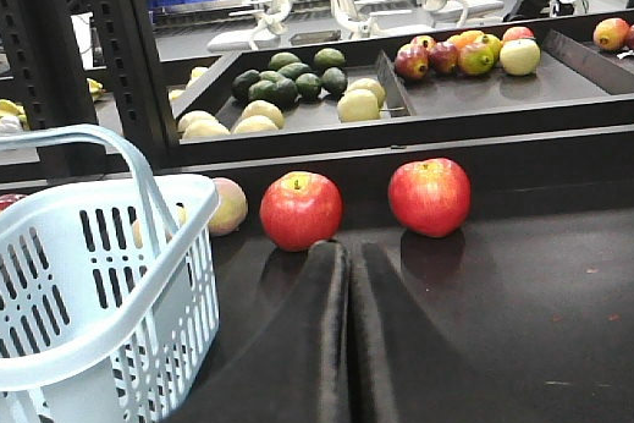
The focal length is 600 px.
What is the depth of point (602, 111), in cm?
88.0
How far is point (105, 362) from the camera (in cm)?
37.4
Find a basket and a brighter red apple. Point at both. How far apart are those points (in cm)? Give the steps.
Basket: pixel (88, 317), depth ~ 62.0 cm
Brighter red apple: pixel (430, 188), depth ~ 68.1 cm
Gap across the image ~ 37.8 cm
Depth gap = 68.1 - 62.0 = 6.1 cm
Total distance = sqrt(gap across the image**2 + depth gap**2) = sqrt(37.8**2 + 6.1**2) = 38.3 cm
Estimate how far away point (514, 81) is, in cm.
128.9
